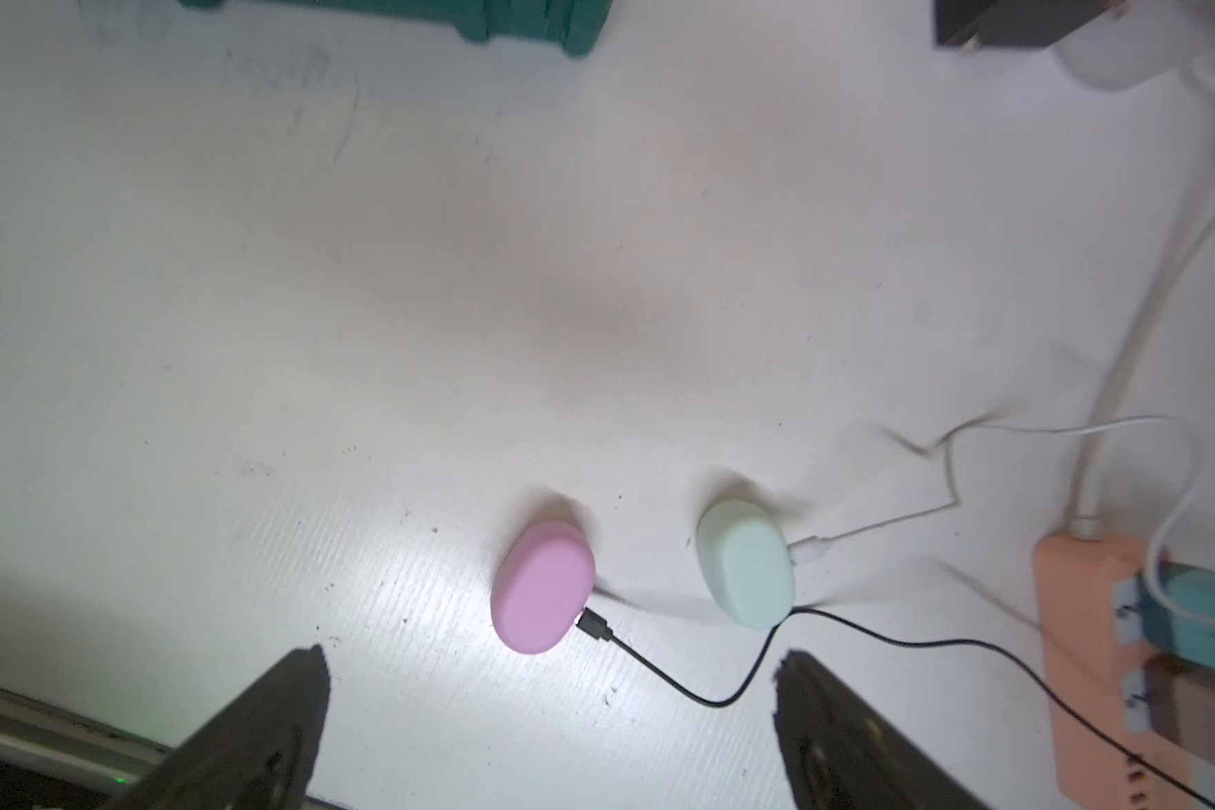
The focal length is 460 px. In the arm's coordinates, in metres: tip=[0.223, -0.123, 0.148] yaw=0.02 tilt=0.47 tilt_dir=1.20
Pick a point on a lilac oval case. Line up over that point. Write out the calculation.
Lilac oval case: at (545, 576)
Where the gripper would land: (496, 509)
Error right in the picture ≈ 0.022 m
Error up in the picture ≈ -0.028 m
Picture right, in the arm's axes = (cos(yaw), sin(yaw)) = (cos(0.02), sin(0.02)) = (1.000, 0.020)
Picture up, in the arm's axes = (-sin(yaw), cos(yaw)) = (-0.020, 1.000)
Move = error right × picture right + error up × picture up = 0.022 × (1.000, 0.020) + (-0.028) × (-0.020, 1.000) = (0.023, -0.028) m
Goal = tip + move = (0.223, -0.123) + (0.023, -0.028) = (0.246, -0.151) m
Length of the move = √(0.023² + (-0.028)²) = 0.036 m
Lined up to begin with (within 0.02 m)? 0.036 ≥ 0.02, so no
